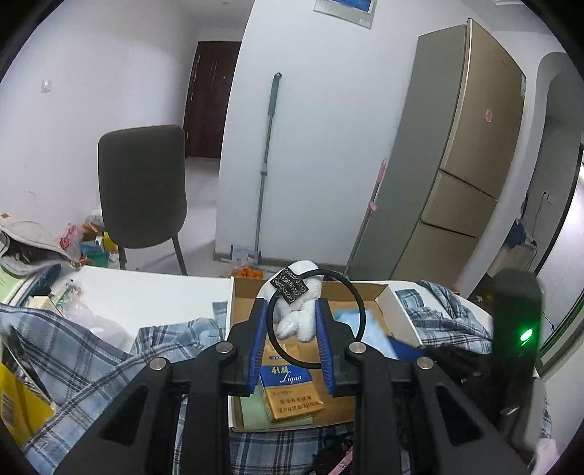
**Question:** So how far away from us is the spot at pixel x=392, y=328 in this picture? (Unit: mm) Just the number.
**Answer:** 299

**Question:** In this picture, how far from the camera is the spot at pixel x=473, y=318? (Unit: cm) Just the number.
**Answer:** 32.8

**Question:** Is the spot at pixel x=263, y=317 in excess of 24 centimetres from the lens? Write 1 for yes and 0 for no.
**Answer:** 0

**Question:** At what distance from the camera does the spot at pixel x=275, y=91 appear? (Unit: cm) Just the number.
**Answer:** 92.8

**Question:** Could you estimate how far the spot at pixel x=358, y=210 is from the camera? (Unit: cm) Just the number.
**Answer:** 136.6

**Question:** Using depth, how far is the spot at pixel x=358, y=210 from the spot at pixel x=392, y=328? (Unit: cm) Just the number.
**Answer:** 115.5

